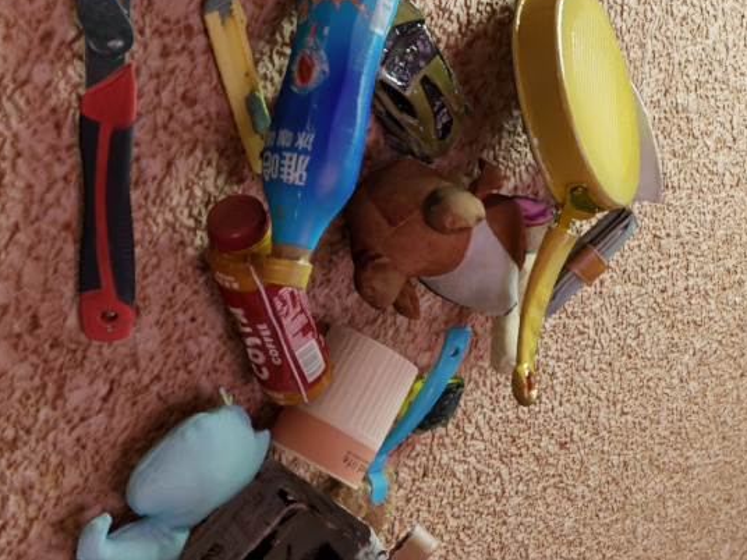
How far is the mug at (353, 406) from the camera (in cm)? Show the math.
Endpoints: (378, 342), (311, 464)
Actual size ≈ 11.1 cm
Size in the image = √((378 - 311)² + (464 - 342)²) = 139 px
Focal length ≈ 1280 px
Depth = focal length × actual size / size in the image = 1280 × 11.1 / 139 = 102.2 cm
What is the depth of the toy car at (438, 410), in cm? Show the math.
Endpoints: (419, 379), (419, 433)
Actual size ≈ 4.8 cm
Size in the image = 433 - 379 = 54 px
Depth = focal length × actual size / size in the image = 1280 × 4.8 / 54 = 113.8 cm
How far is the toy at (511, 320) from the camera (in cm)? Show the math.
Endpoints: (532, 225), (497, 372)
Actual size ≈ 13.5 cm
Size in the image = √((532 - 497)² + (372 - 225)²) = 151 px
Depth = focal length × actual size / size in the image = 1280 × 13.5 / 151 = 114.4 cm
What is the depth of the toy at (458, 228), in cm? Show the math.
Endpoints: (343, 216), (547, 216)
Actual size ≈ 16.2 cm
Size in the image = 547 - 343 = 204 px
Depth = focal length × actual size / size in the image = 1280 × 16.2 / 204 = 101.6 cm
